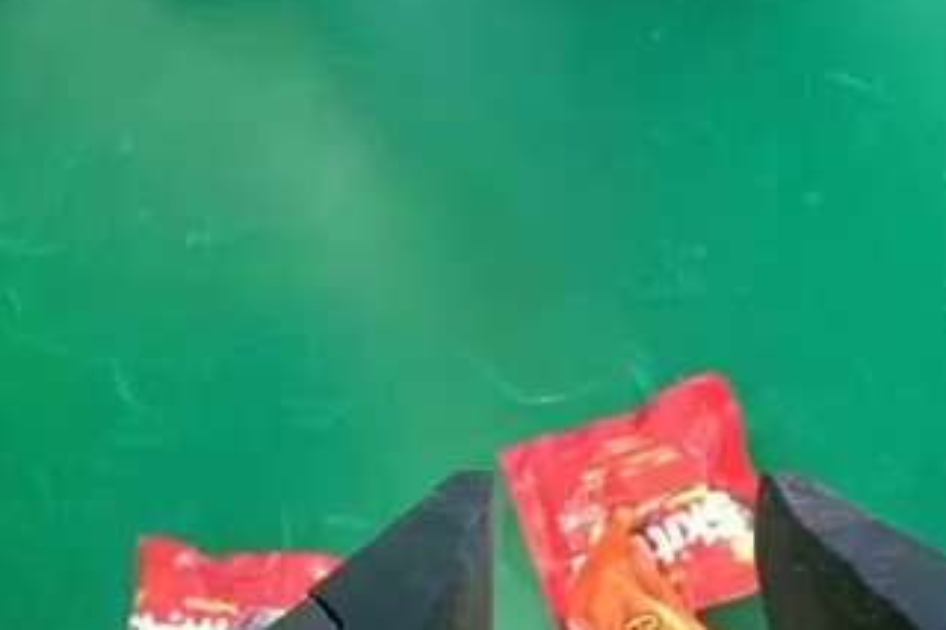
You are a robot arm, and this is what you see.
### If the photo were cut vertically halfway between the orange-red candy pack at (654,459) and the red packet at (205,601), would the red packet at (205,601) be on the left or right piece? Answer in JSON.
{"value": "left"}

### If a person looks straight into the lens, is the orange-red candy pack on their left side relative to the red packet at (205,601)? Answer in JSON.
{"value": "yes"}

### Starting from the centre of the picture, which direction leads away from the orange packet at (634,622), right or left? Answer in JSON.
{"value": "left"}

